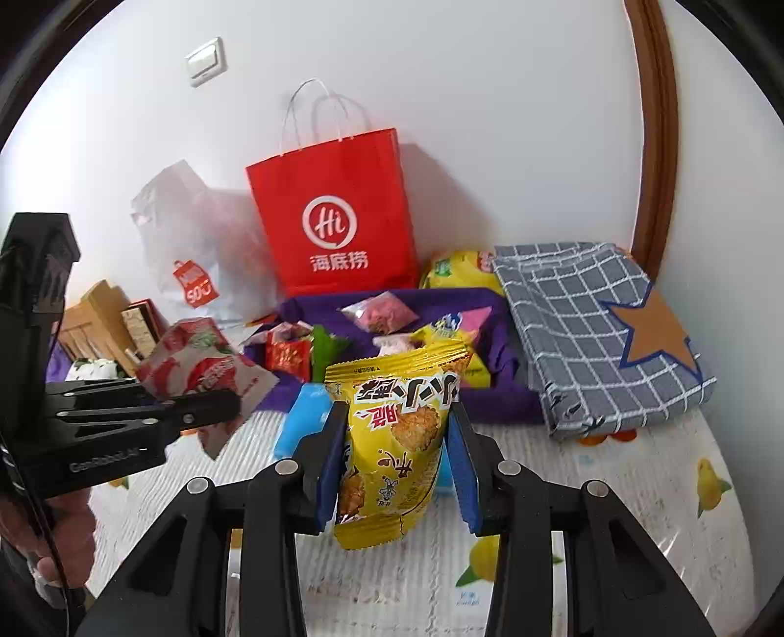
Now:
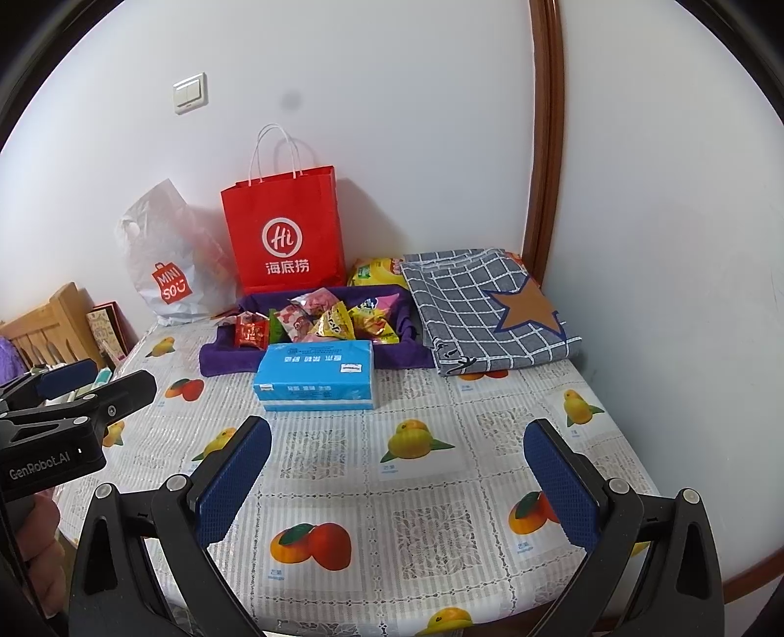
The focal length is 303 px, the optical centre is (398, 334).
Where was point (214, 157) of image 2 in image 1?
[240, 129]
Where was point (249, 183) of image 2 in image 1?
[281, 153]
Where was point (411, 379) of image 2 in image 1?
[510, 442]
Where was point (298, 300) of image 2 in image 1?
[351, 310]
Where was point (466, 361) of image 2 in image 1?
[592, 424]
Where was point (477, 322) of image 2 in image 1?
[598, 351]
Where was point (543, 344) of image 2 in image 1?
[678, 390]
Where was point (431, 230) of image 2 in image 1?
[528, 214]
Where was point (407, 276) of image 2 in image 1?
[504, 279]
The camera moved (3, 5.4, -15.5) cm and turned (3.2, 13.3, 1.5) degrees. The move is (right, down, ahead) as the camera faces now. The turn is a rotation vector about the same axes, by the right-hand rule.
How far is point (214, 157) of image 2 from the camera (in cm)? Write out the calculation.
In image 1: (240, 129)
Lens distortion: too large to triangulate
Depth by eye ~ 49.0 cm
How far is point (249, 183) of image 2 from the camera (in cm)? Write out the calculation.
In image 1: (281, 153)
Lens distortion: too large to triangulate
Depth by eye ~ 52.7 cm
